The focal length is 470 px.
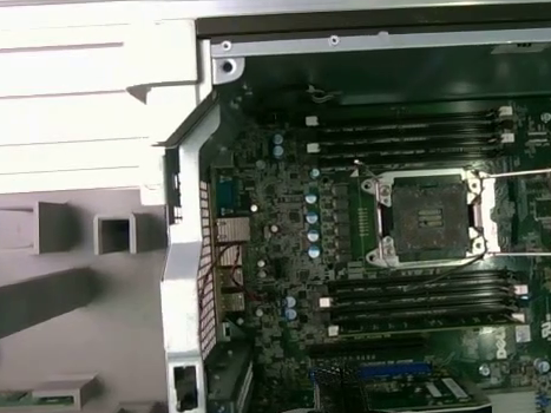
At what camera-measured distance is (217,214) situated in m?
0.354

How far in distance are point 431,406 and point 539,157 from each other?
21.0 centimetres

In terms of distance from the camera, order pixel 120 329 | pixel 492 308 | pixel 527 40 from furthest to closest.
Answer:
pixel 120 329 > pixel 492 308 > pixel 527 40

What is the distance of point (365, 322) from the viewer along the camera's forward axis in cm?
35.4

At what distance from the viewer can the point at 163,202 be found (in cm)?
23.1

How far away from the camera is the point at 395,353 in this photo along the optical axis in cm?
35.6

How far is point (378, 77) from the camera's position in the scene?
27.9cm

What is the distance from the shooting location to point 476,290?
350 mm

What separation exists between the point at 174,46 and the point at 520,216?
0.288 m

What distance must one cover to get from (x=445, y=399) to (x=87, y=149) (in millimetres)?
328

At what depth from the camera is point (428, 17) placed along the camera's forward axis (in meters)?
0.210

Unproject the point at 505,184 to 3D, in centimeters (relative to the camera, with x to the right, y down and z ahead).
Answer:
(18.1, -1.7, 35.5)

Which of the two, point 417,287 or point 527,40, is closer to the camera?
point 527,40

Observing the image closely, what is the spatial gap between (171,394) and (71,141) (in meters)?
0.256

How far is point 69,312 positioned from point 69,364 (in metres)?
0.041

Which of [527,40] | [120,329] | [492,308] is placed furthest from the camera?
[120,329]

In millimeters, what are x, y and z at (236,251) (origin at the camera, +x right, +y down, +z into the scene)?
(-27, 32, 336)

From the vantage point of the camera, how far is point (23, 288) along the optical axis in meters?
0.295

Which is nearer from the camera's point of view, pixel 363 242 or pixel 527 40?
pixel 527 40

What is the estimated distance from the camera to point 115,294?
0.383 meters

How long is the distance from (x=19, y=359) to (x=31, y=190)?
0.442 feet

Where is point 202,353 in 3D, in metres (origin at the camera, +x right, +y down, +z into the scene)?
(-0.033, 0.067, 0.216)
